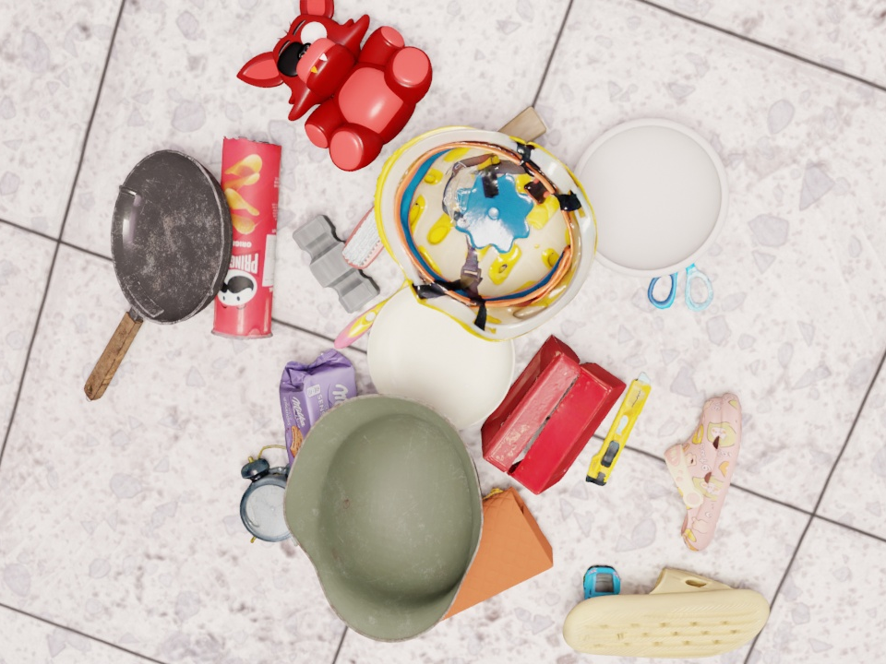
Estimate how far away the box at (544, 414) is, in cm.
99.0
